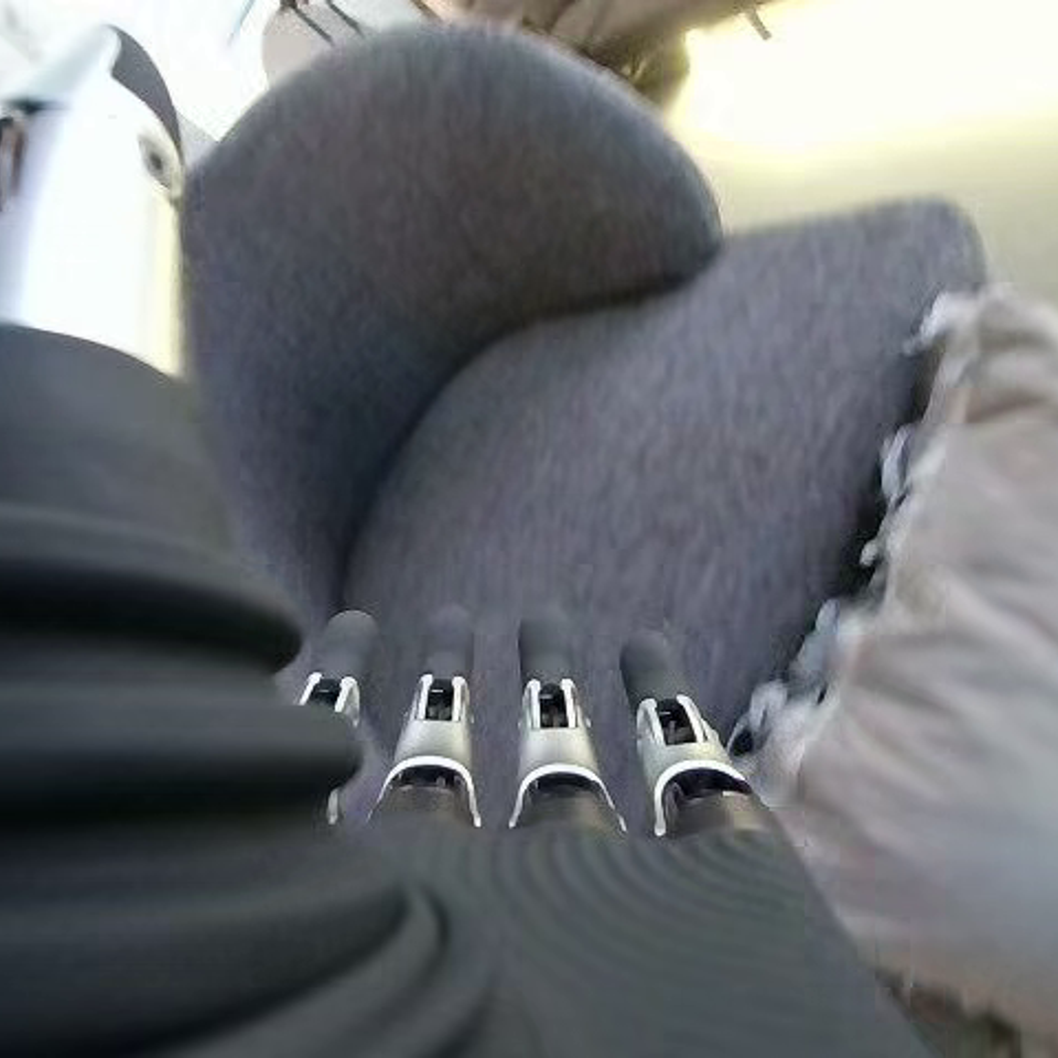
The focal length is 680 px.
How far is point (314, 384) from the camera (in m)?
0.81
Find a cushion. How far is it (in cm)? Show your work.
Pixel: (995, 781)
Edges: (990, 292), (990, 1010)
Apparent size = 1010 - 292 = 718 px
Physical size ~ 37.7 cm
Distance from the camera = focal length * physical size / apparent size = 680 * 37.7 / 718 = 35.7 cm
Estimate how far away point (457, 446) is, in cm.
71.7
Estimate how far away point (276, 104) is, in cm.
71.4
